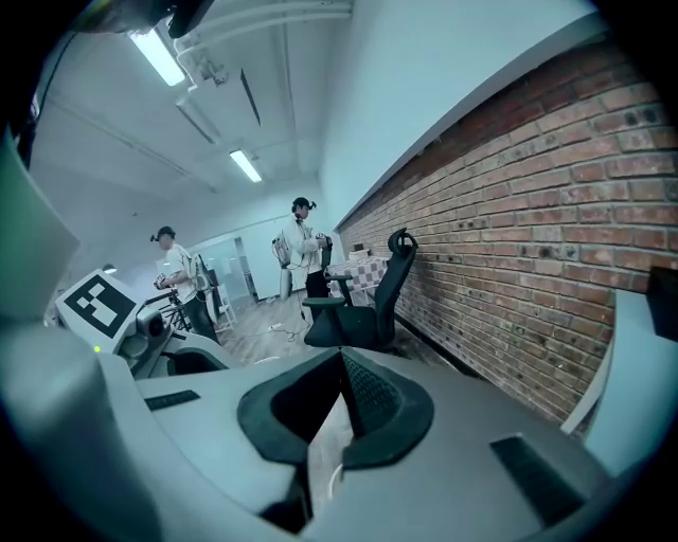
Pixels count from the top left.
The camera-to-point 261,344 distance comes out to 1.89 m.
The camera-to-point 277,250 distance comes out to 1.63 m.
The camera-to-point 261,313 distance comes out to 3.14 m.
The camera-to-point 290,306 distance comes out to 3.21 m.
